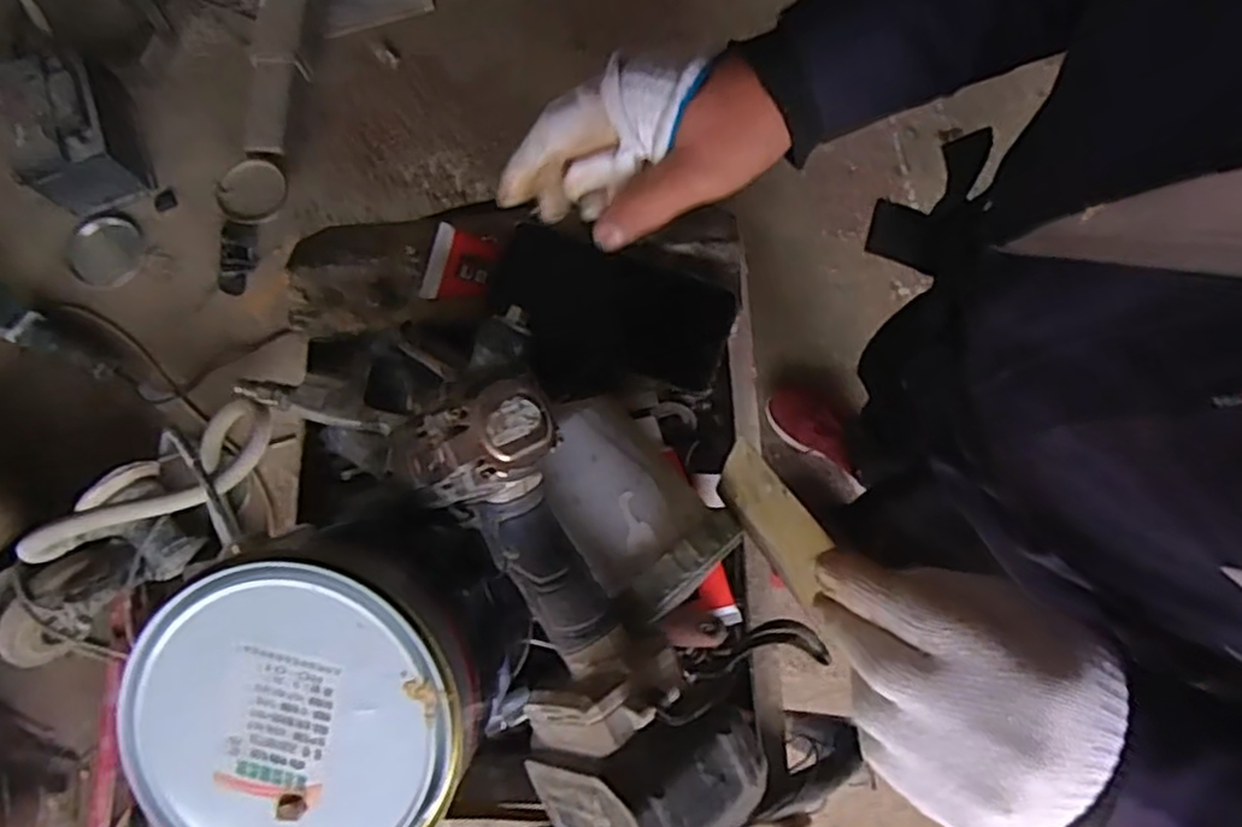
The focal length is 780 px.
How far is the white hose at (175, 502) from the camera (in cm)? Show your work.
Opposite edges: (24, 563), (271, 412)
Actual size ≈ 47.6 cm
Apparent size = √((271 − 24)² + (563 − 412)²) = 289 px
Distance from the camera = focal length × actual size ÷ apparent size = 780 × 47.6 ÷ 289 = 128.5 cm
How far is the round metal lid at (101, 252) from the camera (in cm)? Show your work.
Opposite edges: (66, 252), (147, 252)
Actual size ≈ 16.0 cm
Apparent size = 147 − 66 = 81 px
Distance from the camera = focal length × actual size ÷ apparent size = 780 × 16.0 ÷ 81 = 154.1 cm
